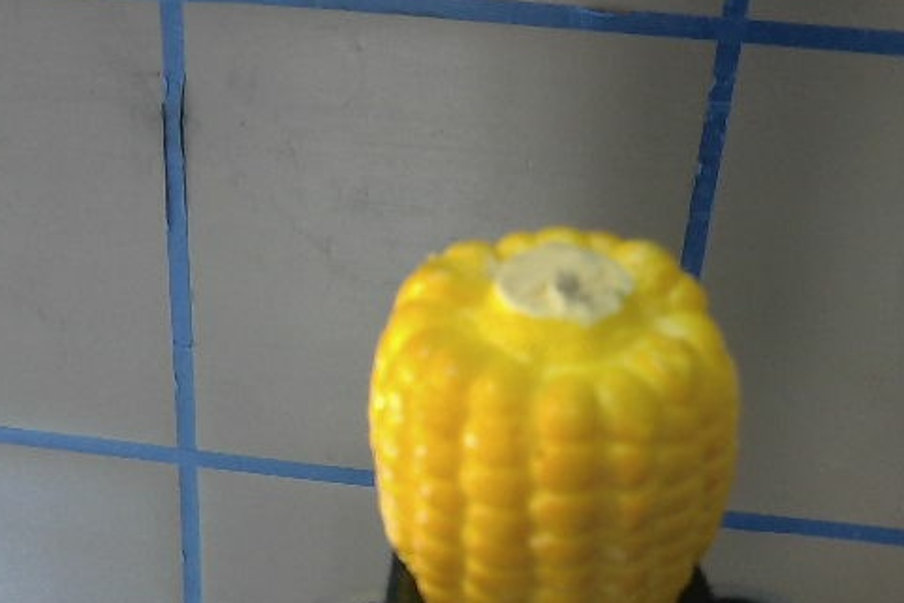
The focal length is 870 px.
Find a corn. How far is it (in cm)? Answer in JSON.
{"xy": [557, 389], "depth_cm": 9.7}
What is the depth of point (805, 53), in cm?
35.9
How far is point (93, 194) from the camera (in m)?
0.410
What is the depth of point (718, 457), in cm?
10.6
